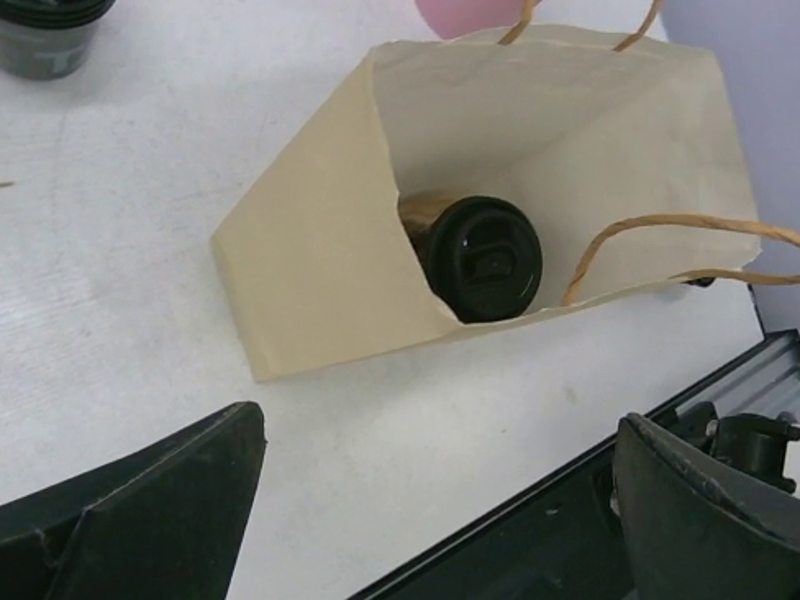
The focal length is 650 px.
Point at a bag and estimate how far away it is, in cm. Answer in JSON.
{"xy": [582, 127], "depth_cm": 41.9}
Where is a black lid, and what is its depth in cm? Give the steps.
Location: (481, 251)
Endpoints: (440, 216), (529, 304)
Span in pixels = √((529 - 440)² + (304 - 216)²) = 125 px
Actual span ≈ 8.6 cm
Distance from the camera = focal length × actual span / span in pixels = 650 × 8.6 / 125 = 44.7 cm
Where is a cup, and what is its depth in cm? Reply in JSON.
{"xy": [31, 4], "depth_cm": 32.2}
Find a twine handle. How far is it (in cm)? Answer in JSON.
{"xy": [663, 218], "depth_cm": 33.5}
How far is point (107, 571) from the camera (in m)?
0.085
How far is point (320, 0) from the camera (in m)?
0.526
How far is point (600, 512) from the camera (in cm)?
62.7
